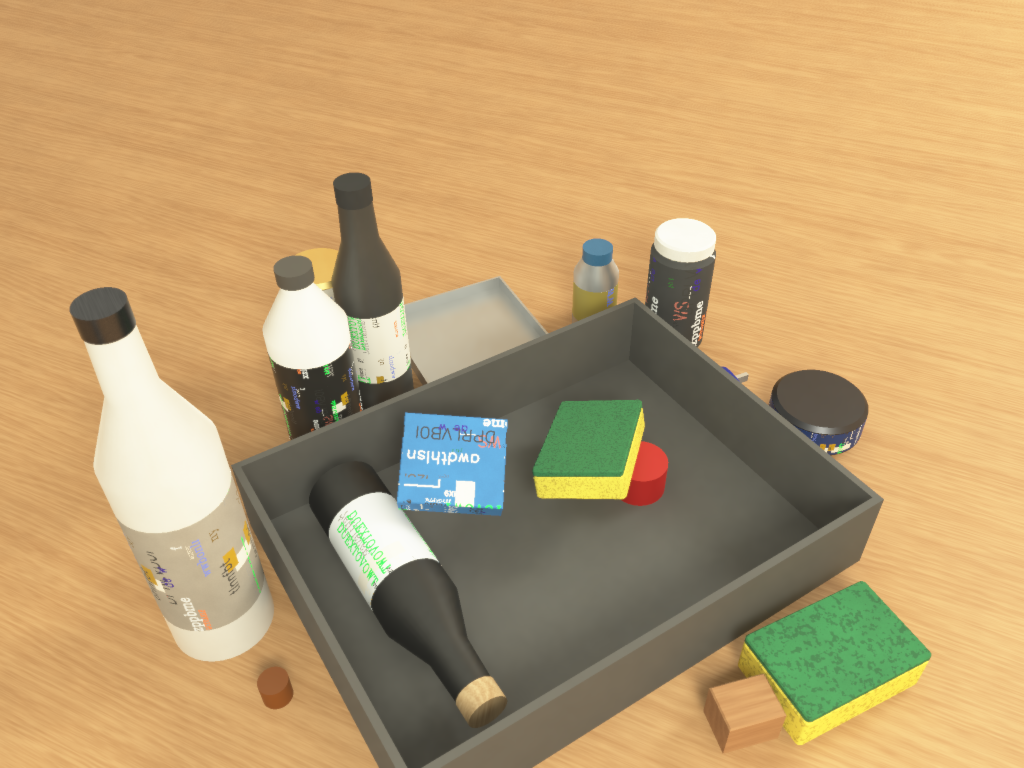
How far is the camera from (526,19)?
1.595m

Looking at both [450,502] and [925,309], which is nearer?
[450,502]

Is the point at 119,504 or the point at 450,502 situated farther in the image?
the point at 450,502

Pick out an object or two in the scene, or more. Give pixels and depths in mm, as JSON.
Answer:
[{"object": "block", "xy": [744, 713], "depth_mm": 597}]

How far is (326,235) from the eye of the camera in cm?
109.0

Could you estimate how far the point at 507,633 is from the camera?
67.9 centimetres

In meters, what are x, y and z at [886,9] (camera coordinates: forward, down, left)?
(1.606, -0.663, -0.663)

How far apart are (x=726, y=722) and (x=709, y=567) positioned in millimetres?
149

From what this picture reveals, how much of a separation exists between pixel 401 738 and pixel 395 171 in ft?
2.585

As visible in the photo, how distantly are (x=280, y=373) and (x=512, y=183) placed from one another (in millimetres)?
531

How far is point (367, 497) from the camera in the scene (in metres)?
0.701

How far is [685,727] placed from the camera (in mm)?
626

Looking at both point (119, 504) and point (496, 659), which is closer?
point (119, 504)

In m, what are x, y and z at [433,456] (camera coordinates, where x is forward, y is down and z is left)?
(0.692, 0.055, 0.060)

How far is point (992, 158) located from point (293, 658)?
3.567 ft

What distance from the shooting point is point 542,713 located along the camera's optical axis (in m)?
0.565

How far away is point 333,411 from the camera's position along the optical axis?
0.774 m

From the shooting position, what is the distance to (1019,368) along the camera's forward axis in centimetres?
89.6
